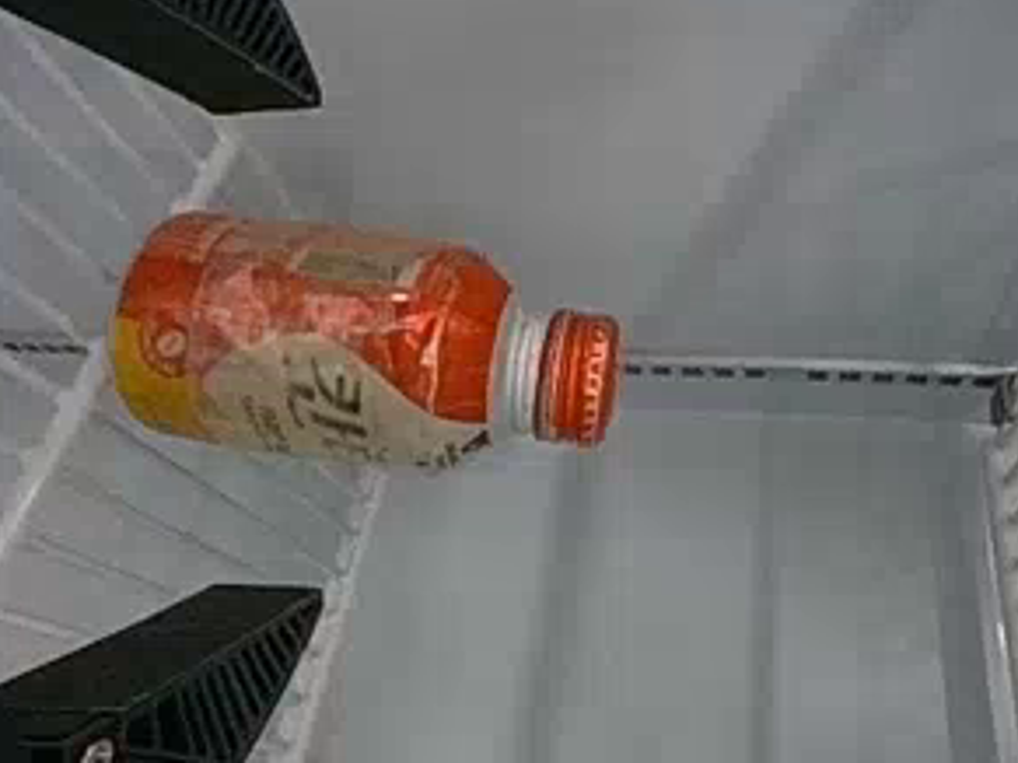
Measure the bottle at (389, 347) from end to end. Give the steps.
Real span ≈ 12.7 cm
Endpoints: (118, 318), (615, 373)
Span in the image = √((615 − 118)² + (373 − 318)²) = 500 px
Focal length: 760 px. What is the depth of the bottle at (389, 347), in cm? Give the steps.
Depth = focal length × real span / span in the image = 760 × 12.7 / 500 = 19.3 cm
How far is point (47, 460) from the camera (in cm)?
18.4
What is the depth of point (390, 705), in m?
0.32
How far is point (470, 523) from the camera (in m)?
0.36
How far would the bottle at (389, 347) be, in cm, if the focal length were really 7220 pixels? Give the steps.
Depth = focal length × real span / span in the image = 7220 × 12.7 / 500 = 183.4 cm
